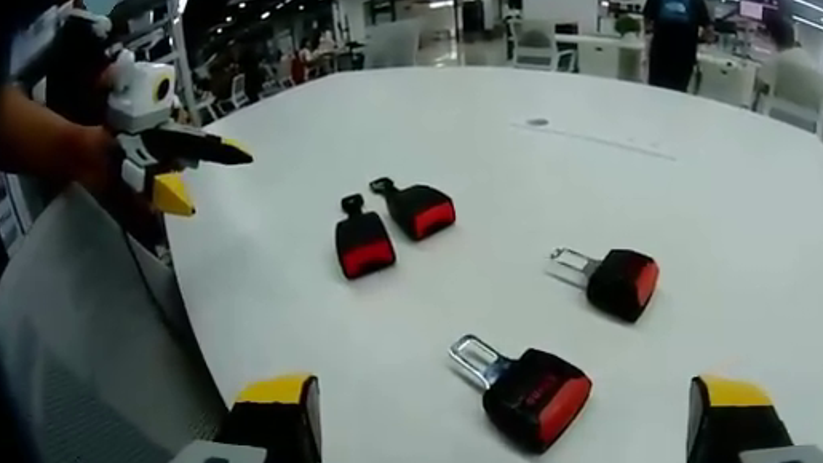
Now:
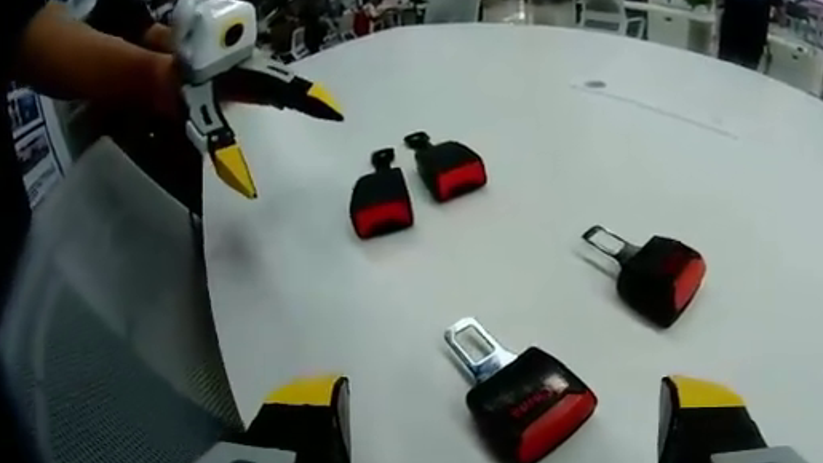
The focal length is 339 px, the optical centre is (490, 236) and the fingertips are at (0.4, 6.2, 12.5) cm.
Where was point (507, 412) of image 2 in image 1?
[523, 404]
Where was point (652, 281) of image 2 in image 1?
[616, 286]
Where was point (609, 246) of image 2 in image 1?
[575, 263]
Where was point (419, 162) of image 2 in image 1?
[391, 205]
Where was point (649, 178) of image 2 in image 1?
[598, 202]
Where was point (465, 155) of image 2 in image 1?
[435, 197]
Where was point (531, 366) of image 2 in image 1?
[534, 364]
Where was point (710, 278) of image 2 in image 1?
[663, 278]
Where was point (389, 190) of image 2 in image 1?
[369, 232]
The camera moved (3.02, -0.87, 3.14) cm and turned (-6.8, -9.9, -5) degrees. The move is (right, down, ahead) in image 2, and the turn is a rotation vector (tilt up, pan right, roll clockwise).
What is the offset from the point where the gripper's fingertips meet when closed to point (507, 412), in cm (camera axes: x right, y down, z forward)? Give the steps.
Match in image 1: (523, 404)
Lens distortion: significant, but it mostly cancels in the depth
Corrected for the turn = (523, 404) rotated by (6.8, 9.9, 5) degrees = (568, 365)
Parallax in x = 568 - 507 = 61 px
Pixels from centre = 568 - 490 = 78 px
Depth = (focal length * move right - pixels from centre * move ahead) / parallax = (339 * 3.02 - 78 * 3.14) / 61 = (1023.78 - 244.92) / 61 = 778.86 / 61 = 12.8 cm
Right of the camera ≈ 0.7 cm
Down from the camera ≈ 7.4 cm
From the fingertips = (right, down, depth) - fingertips = (0.7, 7.4, 12.8) - (0.4, 6.2, 12.5) = (0.3, 1.2, 0.3) cm
Between the fingers? maybe
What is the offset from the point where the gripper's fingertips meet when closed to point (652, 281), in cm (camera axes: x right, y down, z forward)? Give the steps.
Match in image 1: (616, 286)
Lens distortion: too large to triangulate
Estimated depth ≈ 18.1 cm
Right of the camera ≈ 9.5 cm
Down from the camera ≈ 2.7 cm
From the fingertips = (right, down, depth) - fingertips = (9.5, 2.7, 18.1) - (0.4, 6.2, 12.5) = (9.1, -3.5, 5.6) cm
Between the fingers? no
